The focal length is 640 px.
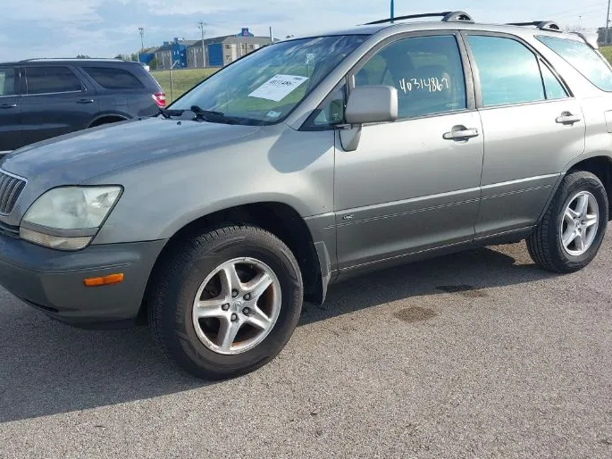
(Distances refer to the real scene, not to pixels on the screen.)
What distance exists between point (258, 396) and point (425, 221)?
1.50m

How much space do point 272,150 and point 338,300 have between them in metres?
1.43

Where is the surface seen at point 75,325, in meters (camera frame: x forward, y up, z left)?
(3.07, -0.46, 1.10)

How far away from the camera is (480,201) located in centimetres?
413

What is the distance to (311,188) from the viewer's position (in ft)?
11.2

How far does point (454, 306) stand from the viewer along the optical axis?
4.21 m

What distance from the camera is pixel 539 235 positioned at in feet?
15.3

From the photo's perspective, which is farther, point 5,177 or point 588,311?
point 588,311

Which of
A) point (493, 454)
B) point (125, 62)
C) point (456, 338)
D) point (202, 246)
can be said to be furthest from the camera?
point (125, 62)

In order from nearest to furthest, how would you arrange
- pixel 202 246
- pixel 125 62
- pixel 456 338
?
1. pixel 202 246
2. pixel 456 338
3. pixel 125 62

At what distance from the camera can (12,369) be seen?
11.3 feet

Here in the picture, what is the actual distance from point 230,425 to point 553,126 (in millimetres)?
3026

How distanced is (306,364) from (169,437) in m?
0.90

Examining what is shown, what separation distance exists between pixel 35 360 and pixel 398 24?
9.57 feet

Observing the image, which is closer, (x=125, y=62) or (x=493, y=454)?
(x=493, y=454)

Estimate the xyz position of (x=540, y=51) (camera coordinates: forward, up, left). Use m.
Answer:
(4.60, 1.28, -1.68)

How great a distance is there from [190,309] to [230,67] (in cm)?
221

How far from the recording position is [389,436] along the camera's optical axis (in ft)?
9.07

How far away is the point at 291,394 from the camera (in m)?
3.15

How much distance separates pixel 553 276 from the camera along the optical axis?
4.79 meters

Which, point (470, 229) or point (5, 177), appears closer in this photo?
point (5, 177)

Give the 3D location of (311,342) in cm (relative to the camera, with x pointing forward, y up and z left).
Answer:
(372, -65, -3)

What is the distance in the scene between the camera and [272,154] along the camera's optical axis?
3313mm
